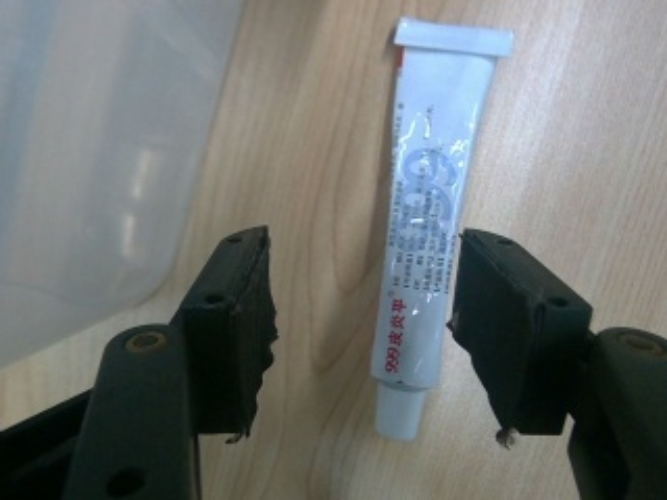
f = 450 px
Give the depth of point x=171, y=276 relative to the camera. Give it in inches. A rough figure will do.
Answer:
6 inches
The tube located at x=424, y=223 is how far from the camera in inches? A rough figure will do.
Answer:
5 inches
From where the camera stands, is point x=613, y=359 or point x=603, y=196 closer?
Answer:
point x=613, y=359
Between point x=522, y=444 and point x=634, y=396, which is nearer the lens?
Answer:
point x=634, y=396
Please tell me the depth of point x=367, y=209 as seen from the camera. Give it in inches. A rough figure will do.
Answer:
6 inches
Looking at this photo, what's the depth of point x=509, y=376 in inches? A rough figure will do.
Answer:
3 inches
